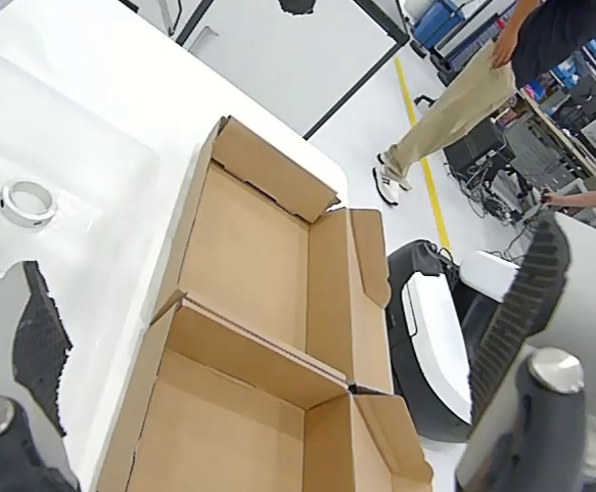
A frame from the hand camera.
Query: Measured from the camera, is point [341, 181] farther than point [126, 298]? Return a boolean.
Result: True
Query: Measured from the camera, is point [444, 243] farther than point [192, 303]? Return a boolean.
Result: True
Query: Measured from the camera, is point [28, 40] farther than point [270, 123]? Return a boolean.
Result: False
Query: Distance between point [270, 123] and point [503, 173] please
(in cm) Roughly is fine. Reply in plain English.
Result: They're about 437 cm apart.
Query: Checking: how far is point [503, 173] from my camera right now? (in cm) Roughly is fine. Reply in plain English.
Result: 473 cm, roughly.
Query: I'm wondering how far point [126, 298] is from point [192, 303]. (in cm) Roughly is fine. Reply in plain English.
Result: It's about 8 cm.
